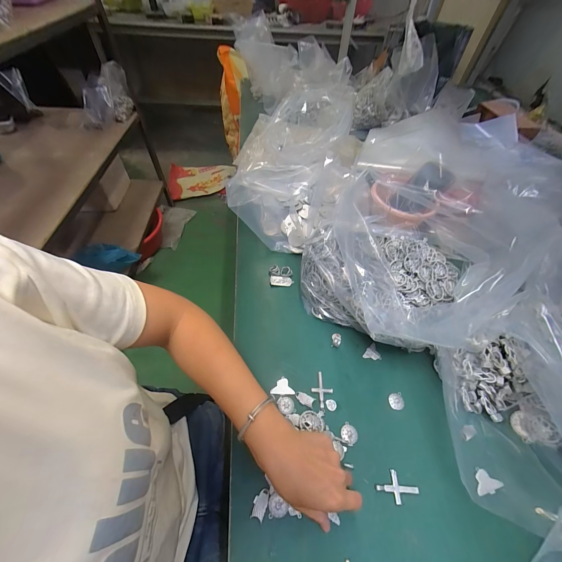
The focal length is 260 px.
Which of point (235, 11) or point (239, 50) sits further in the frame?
point (235, 11)

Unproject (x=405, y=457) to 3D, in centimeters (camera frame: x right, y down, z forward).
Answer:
(16.9, 24.0, 34.7)

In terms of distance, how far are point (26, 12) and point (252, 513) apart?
130.9 centimetres

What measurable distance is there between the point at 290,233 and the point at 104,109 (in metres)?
1.143

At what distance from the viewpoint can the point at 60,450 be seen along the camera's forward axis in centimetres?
15.8

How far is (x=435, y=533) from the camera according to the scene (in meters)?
0.303

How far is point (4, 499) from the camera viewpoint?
0.443 feet

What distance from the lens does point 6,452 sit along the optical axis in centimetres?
14.0

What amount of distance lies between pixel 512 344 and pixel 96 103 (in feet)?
5.261

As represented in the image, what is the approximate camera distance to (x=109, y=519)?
6.58 inches

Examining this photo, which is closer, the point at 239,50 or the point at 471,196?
the point at 471,196

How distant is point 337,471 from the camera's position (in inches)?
11.00

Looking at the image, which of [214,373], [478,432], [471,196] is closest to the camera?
[214,373]

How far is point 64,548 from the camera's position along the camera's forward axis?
5.77 inches

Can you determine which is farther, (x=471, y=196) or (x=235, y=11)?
(x=235, y=11)

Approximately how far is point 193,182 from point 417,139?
155.4cm

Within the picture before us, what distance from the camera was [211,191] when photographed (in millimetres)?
1781

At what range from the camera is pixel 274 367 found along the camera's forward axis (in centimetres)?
41.2

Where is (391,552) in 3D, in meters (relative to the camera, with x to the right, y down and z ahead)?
(0.126, 0.309, 0.290)

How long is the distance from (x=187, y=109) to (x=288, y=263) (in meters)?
2.460

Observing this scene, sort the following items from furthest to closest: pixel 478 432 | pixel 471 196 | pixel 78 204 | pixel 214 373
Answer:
pixel 78 204, pixel 471 196, pixel 478 432, pixel 214 373

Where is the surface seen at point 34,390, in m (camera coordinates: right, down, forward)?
(-0.154, 0.068, 0.159)

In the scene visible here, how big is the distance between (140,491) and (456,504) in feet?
1.208
